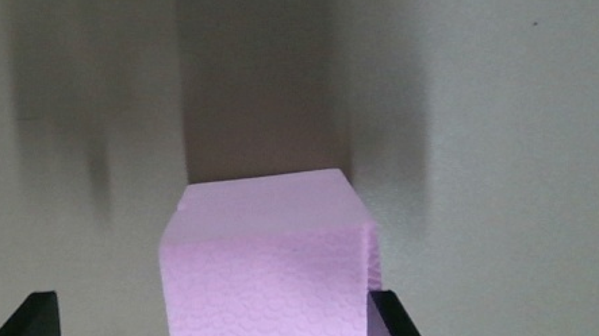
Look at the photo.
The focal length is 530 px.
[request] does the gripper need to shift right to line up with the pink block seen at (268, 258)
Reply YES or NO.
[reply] YES.
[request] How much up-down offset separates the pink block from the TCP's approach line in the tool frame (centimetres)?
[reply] It's 2.1 cm up.
